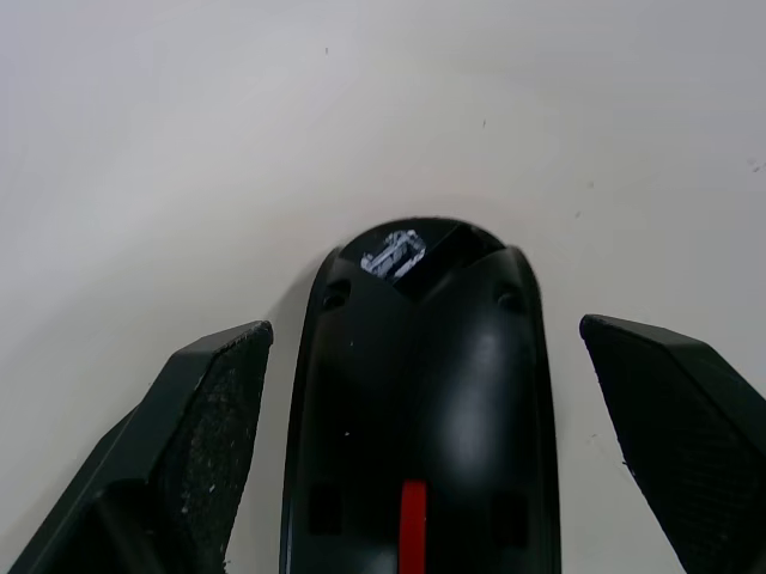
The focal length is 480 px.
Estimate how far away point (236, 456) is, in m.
0.077
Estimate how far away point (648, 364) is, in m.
0.076
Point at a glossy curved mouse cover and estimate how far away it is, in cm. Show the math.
Location: (378, 359)
Edge pixels: (293, 396), (549, 396)
Span in pixels = 549 - 293 = 256 px
True span ≈ 5.4 cm
Distance = focal length × true span / span in pixels = 480 × 5.4 / 256 = 10.1 cm
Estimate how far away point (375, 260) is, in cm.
11.7
